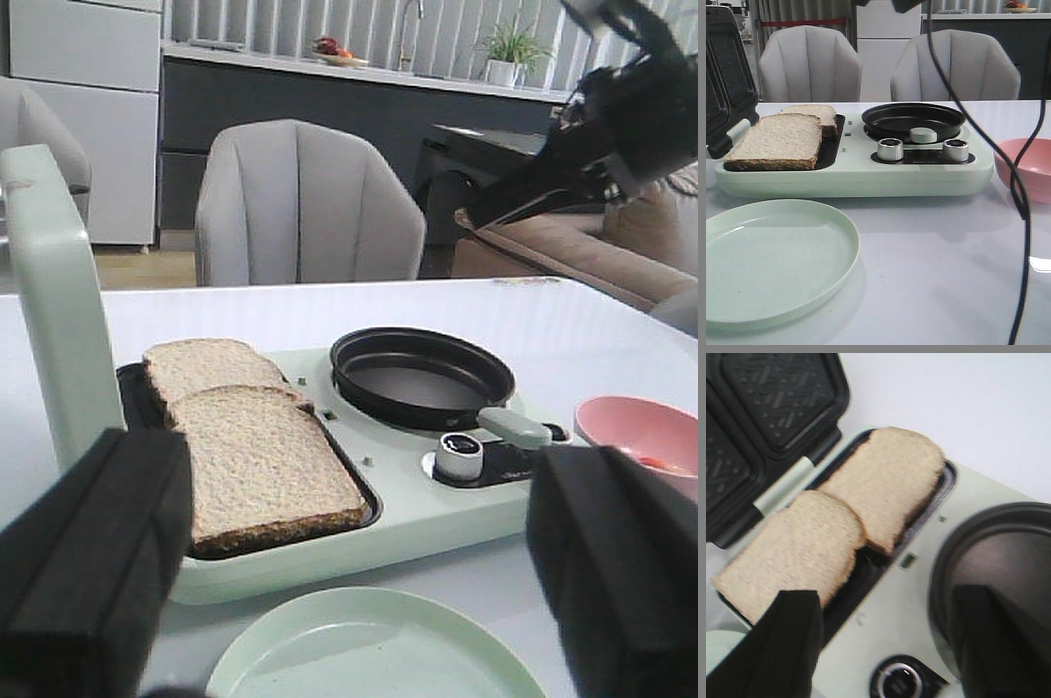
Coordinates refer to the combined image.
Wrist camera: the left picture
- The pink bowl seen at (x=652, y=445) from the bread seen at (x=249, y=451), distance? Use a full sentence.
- The direct distance between the pink bowl seen at (x=652, y=445) and the bread seen at (x=249, y=451) works out to 15.7 in.
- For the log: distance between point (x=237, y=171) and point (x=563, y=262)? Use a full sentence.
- The straight-line distance between point (x=237, y=171) and point (x=563, y=262) is 33.5 in.
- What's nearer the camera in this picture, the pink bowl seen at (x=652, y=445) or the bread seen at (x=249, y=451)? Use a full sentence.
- Depth-wise, of the pink bowl seen at (x=652, y=445) and the bread seen at (x=249, y=451), the nearer is the bread.
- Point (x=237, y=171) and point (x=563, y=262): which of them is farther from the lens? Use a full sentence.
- In terms of distance to the camera, between point (x=237, y=171) and point (x=563, y=262) the larger belongs to point (x=563, y=262).
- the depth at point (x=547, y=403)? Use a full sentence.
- The range from the camera to point (x=547, y=403) is 30.5 in.
